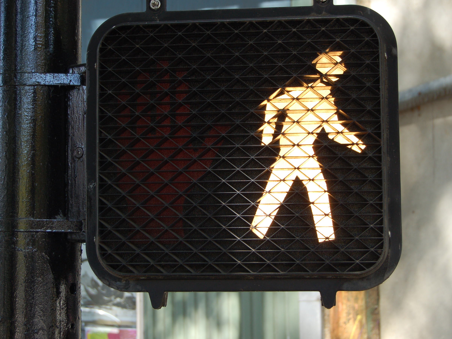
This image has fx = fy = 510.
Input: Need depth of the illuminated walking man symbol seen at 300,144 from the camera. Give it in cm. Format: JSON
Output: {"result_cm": 74.2}
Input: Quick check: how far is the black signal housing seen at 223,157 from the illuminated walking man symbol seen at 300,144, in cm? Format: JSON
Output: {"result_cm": 11.5}
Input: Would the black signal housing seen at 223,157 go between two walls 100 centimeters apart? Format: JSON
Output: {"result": true}
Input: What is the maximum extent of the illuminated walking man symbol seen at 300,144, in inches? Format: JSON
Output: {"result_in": 11.2}
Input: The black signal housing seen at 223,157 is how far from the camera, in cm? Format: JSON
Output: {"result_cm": 74.7}
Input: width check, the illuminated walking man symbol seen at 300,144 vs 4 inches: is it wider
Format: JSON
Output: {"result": true}
